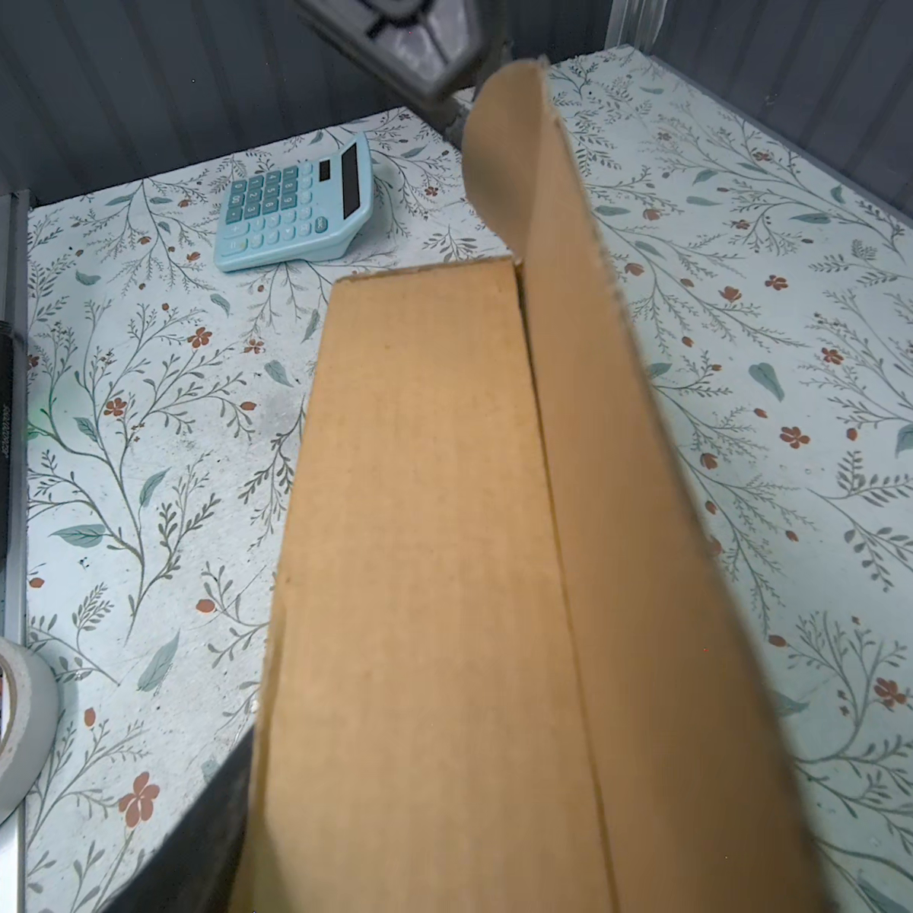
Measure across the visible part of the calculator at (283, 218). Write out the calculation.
Physical size: about 14.3 cm
Opposite edges: (215, 245), (371, 186)
Apparent size = sqrt((371 - 215)^2 + (245 - 186)^2) = 167 px
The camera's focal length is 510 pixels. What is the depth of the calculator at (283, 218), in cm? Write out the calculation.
Depth = focal length * physical size / apparent size = 510 * 14.3 / 167 = 43.7 cm
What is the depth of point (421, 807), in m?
0.062
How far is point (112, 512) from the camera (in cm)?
32.4
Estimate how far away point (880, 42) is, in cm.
44.6
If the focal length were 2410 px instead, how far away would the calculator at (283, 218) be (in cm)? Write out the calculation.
Depth = focal length * physical size / apparent size = 2410 * 14.3 / 167 = 206.4 cm
